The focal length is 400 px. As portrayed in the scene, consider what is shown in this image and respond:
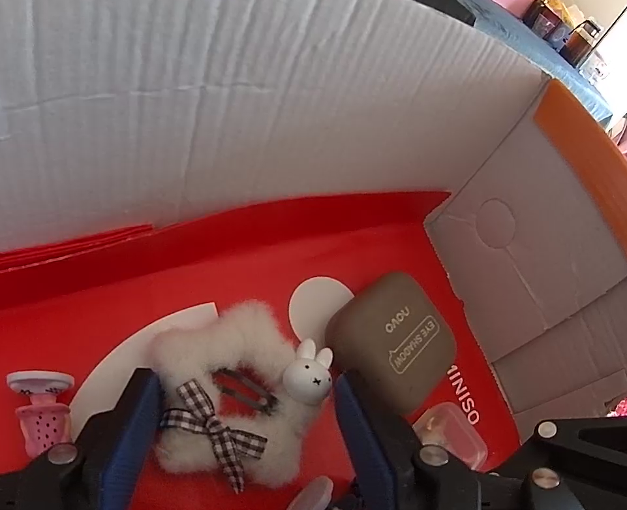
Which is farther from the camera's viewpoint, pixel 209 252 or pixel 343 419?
pixel 209 252

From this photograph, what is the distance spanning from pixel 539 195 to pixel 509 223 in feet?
0.07

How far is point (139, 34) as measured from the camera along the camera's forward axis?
68mm

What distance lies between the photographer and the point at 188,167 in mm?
106

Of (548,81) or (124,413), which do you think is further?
(548,81)

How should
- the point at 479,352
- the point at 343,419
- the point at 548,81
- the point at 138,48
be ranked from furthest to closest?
the point at 479,352, the point at 548,81, the point at 343,419, the point at 138,48

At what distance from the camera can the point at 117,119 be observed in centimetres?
8.2

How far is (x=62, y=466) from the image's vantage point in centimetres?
6.1

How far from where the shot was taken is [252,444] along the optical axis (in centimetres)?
10.6

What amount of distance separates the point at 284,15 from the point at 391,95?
0.05 m

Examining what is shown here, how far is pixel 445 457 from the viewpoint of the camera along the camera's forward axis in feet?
0.25

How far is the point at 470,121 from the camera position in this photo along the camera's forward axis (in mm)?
145

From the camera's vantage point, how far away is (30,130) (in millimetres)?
69

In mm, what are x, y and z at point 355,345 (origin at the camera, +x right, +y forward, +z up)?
(15, 137, -31)

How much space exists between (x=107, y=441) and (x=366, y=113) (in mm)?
116

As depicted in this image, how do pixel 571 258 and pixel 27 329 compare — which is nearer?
pixel 27 329

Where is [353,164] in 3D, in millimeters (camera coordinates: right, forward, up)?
(15, 141, 32)

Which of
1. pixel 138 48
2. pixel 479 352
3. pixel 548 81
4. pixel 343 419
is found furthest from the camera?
pixel 479 352

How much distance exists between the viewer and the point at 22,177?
7.7cm

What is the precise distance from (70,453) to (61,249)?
6.1cm

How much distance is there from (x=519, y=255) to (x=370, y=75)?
0.365 feet

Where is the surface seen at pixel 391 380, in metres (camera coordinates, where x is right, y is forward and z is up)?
(0.029, 0.135, -0.043)

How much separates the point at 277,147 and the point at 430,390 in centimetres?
10.4
